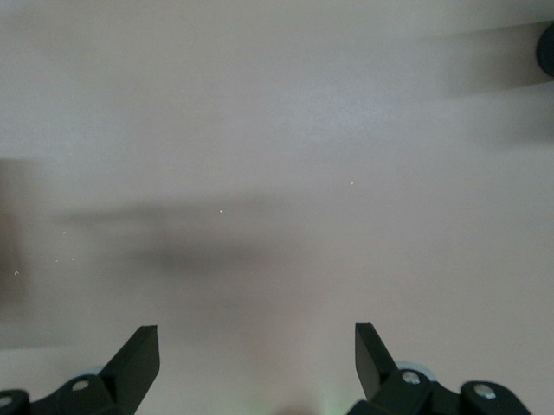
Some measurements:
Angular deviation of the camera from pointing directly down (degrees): 10
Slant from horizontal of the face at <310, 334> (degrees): 0
